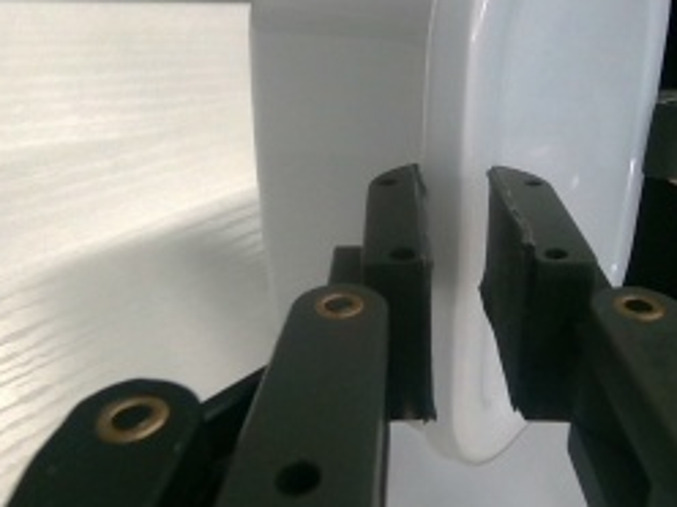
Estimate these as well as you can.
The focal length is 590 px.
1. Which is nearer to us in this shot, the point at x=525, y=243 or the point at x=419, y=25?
That would be the point at x=525, y=243.
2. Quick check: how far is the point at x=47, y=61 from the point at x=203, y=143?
Just about 11.4 cm.
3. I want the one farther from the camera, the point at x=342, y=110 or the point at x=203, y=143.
The point at x=203, y=143 sits farther back.
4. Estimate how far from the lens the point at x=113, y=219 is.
Around 40.2 cm.
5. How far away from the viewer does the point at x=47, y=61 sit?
The depth is 42.1 cm.
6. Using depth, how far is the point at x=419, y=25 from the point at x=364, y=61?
roughly 1.9 cm
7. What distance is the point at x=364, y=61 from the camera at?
Estimated at 13.3 cm.
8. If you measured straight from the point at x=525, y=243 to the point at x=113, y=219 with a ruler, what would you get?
About 36.3 cm, straight-line.
